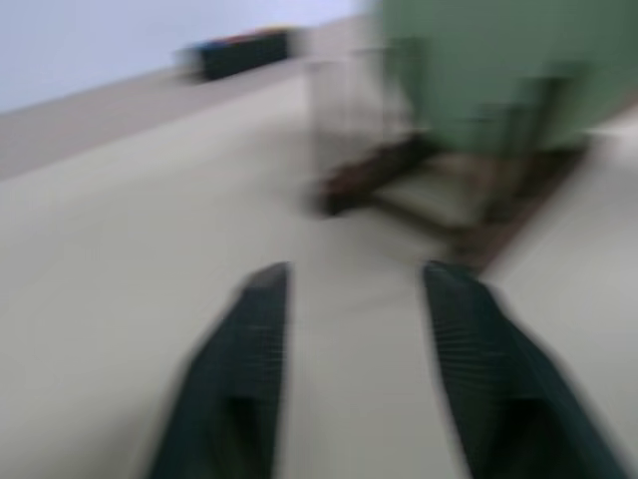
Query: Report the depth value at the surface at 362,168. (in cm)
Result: 29.7 cm
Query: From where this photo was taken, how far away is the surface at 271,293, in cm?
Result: 8.1 cm
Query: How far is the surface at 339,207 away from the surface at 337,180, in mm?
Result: 22 mm
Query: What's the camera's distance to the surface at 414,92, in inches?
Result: 10.1 in
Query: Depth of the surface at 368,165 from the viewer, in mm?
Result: 301 mm
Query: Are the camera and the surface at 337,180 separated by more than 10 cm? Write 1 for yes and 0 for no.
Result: 1
